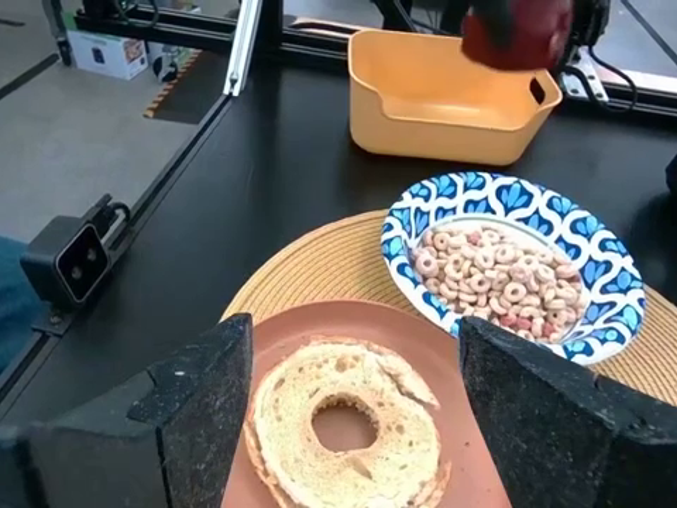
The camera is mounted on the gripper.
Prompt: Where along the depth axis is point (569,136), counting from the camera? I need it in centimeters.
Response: Approximately 55.0 cm.

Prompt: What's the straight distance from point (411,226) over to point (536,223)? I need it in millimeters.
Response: Around 112 mm, point to point.

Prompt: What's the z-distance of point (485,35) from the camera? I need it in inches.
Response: Its depth is about 14.8 in.

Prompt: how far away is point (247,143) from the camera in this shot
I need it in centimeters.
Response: Its depth is about 47.7 cm.

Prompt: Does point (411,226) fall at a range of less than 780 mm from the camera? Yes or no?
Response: yes

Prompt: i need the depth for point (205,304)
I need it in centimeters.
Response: It's about 32.9 cm away.

